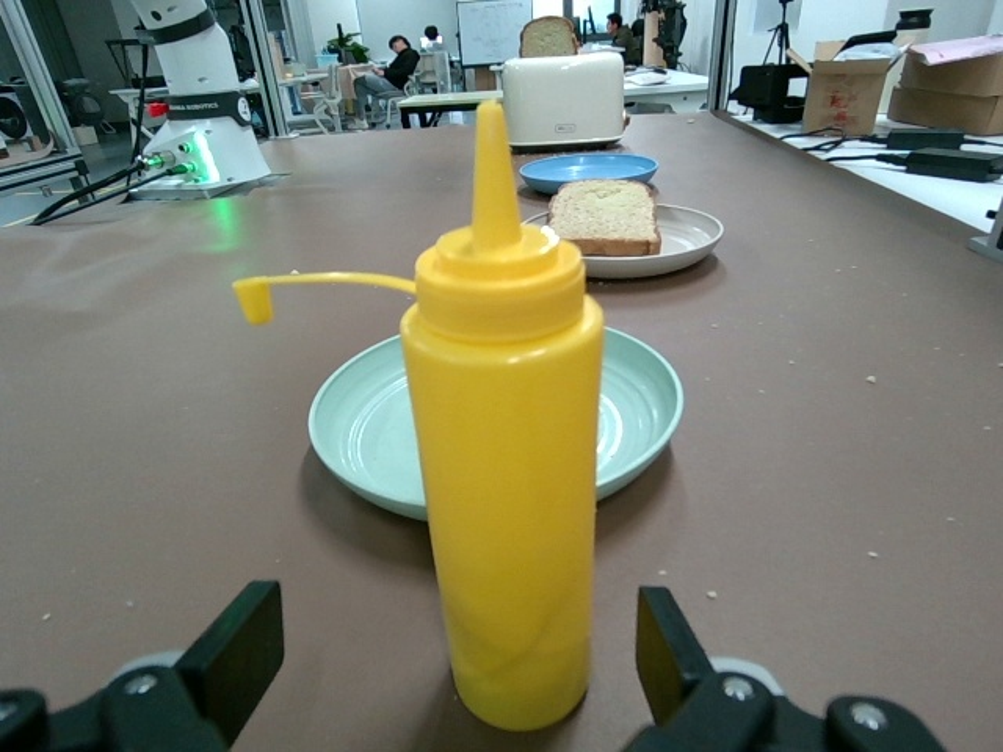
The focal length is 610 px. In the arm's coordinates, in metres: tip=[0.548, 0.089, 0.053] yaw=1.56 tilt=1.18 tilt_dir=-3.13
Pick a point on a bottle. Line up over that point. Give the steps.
Bottle: at (503, 328)
Spot straight below the gripper: (465, 599)
Offset right in the image ~ 0.017 m
Offset up in the image ~ -0.002 m
Image right, in the arm's axes = (cos(yaw), sin(yaw)) = (cos(1.56), sin(1.56)) = (0.011, 1.000)
Image up, in the arm's axes = (-sin(yaw), cos(yaw)) = (-1.000, 0.011)
Move = offset right * image right + offset up * image up = 0.017 * (0.011, 1.000) + (-0.002) * (-1.000, 0.011) = (0.002, 0.017) m
Target = tip + move = (0.548, 0.089) + (0.002, 0.017) = (0.550, 0.106) m
Distance to move = sqrt(0.002**2 + 0.017**2) = 0.017 m
Already lined up (within 0.02 m)? 0.017 < 0.02, so yes
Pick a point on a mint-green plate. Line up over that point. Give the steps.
Mint-green plate: at (361, 423)
Spot straight below the gripper: (465, 599)
Offset right in the image ~ -0.070 m
Offset up in the image ~ 0.168 m
Image right, in the arm's axes = (cos(yaw), sin(yaw)) = (cos(1.56), sin(1.56)) = (0.011, 1.000)
Image up, in the arm's axes = (-sin(yaw), cos(yaw)) = (-1.000, 0.011)
Move = offset right * image right + offset up * image up = -0.070 * (0.011, 1.000) + 0.168 * (-1.000, 0.011) = (-0.169, -0.068) m
Target = tip + move = (0.548, 0.089) + (-0.169, -0.068) = (0.379, 0.021) m
Distance to move = sqrt((-0.169)**2 + (-0.068)**2) = 0.182 m
Already lined up (within 0.02 m)? 0.182 >= 0.02, so no
